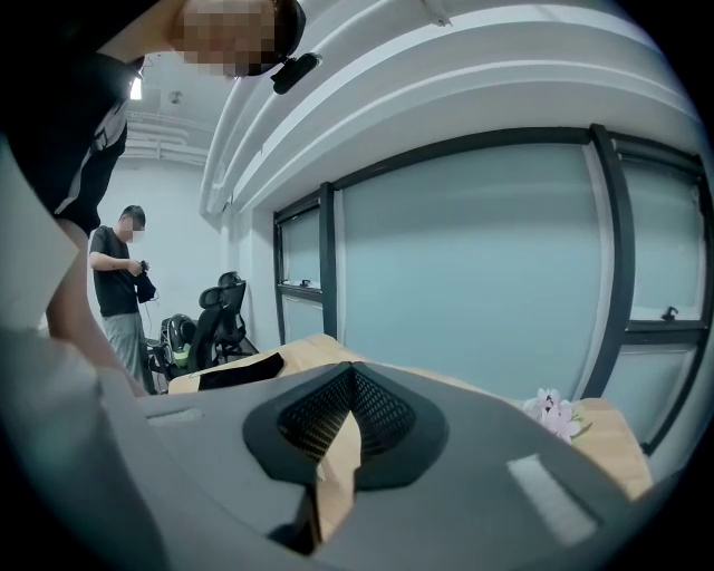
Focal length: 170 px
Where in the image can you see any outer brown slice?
This photo doesn't show any outer brown slice.

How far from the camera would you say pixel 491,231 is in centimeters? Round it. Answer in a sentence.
I'd say 62 cm.

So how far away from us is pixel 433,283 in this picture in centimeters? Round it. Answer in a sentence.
I'd say 82 cm.

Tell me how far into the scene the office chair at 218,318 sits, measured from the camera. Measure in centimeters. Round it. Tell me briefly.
110 cm or so.

